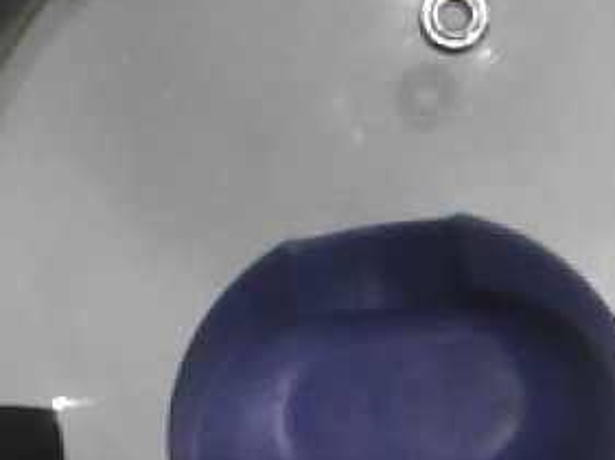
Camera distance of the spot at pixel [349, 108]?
7.2 inches
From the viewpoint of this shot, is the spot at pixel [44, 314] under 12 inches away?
yep
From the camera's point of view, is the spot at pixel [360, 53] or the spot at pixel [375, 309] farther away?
the spot at pixel [360, 53]
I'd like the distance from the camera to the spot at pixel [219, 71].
7.2 inches
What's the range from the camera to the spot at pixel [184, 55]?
7.2 inches
